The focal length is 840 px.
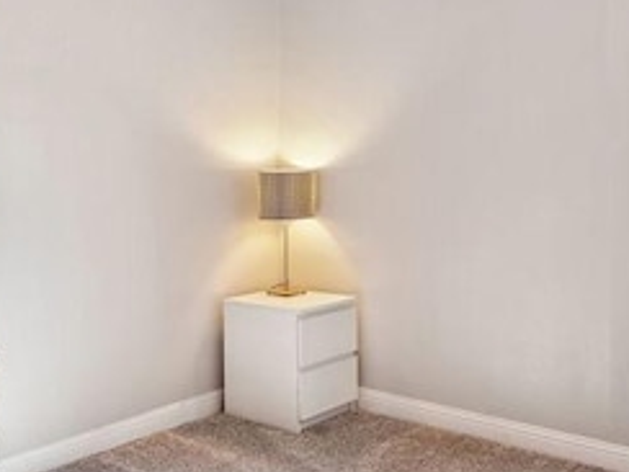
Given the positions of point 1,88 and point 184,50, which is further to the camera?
point 184,50

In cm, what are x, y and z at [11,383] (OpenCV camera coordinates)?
(-117, 56, 337)

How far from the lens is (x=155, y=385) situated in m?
3.95

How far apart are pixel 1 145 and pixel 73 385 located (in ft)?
3.42

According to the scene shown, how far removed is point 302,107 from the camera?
14.4 feet

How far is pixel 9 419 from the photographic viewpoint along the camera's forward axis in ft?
11.1

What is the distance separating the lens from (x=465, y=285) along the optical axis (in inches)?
152

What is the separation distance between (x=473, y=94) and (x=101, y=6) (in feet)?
5.49

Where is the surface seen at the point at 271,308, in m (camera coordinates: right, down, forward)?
(-0.19, 0.32, 3.97)

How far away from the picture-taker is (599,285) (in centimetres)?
344

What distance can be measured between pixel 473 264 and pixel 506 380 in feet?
1.72

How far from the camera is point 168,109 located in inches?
153

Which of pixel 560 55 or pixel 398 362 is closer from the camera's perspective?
pixel 560 55

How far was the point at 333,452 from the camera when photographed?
3.68 metres

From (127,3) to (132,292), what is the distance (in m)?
1.28

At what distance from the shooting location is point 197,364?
4.14 metres

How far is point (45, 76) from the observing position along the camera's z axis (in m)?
3.37

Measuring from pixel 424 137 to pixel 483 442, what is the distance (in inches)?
54.7

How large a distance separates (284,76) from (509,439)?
212 centimetres

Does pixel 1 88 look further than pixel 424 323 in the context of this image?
No

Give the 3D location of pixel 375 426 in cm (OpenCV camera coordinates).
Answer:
(29, 87, 401)
